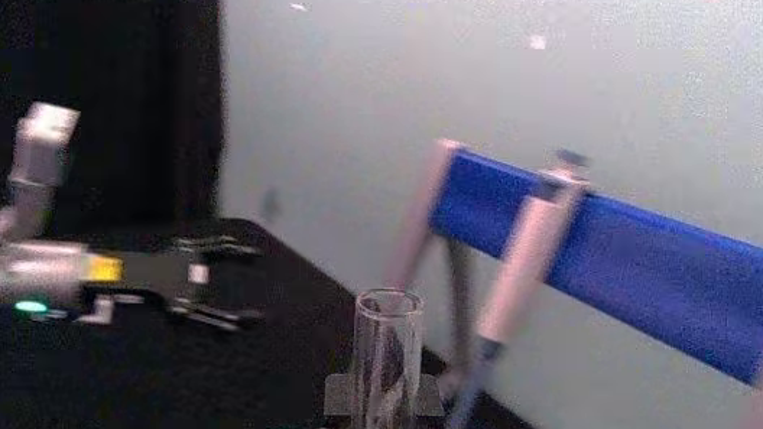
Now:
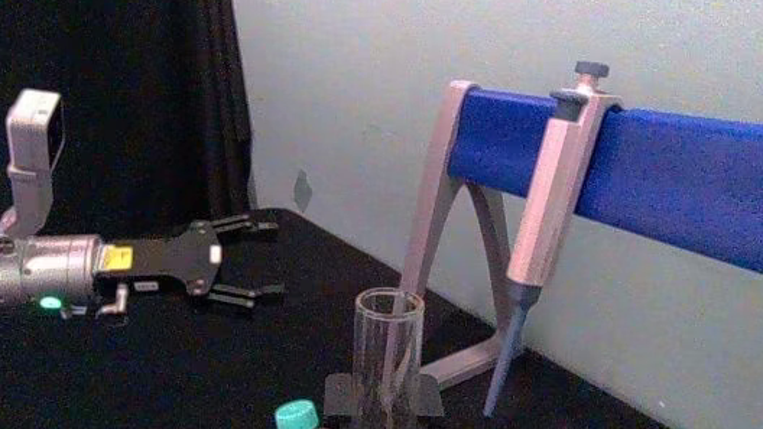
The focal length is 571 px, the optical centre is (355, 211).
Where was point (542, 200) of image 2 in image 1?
[516, 265]
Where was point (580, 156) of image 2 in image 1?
[554, 233]
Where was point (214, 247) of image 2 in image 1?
[198, 267]
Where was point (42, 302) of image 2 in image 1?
[31, 312]
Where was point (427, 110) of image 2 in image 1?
[407, 152]
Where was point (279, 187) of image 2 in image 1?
[248, 199]
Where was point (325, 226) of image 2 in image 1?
[294, 245]
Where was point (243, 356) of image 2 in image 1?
[213, 372]
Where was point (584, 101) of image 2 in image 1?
[563, 186]
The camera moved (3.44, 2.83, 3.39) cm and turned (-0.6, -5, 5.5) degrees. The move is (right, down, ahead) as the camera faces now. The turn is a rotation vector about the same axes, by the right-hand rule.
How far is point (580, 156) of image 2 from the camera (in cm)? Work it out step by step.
In image 1: (554, 233)
Lens distortion: small
Corrected for the turn = (554, 233) rotated by (0.6, 5, -5.5) degrees = (613, 205)
Disparity in y = 205 - 156 = 49 px
Pixels from centre = 205 - 211 = -6 px
Depth = (focal length * move down - pixels from centre * move ahead) / disparity = (571 * 2.83 - (-6) * 3.39) / 49 = (1615.93 - (-20.34)) / 49 = 1636.27 / 49 = 33.4 cm
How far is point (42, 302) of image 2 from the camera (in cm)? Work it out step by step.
In image 1: (31, 312)
Lens distortion: small
Corrected for the turn = (31, 312) rotated by (0.6, 5, -5.5) degrees = (105, 329)
Disparity in x = 105 - 42 = 63 px
Pixels from centre = 105 - 355 = -250 px
Depth = (focal length * move right - pixels from centre * move ahead) / disparity = (571 * 3.44 - (-250) * 3.39) / 63 = (1964.24 - (-847.5)) / 63 = 2811.74 / 63 = 44.6 cm
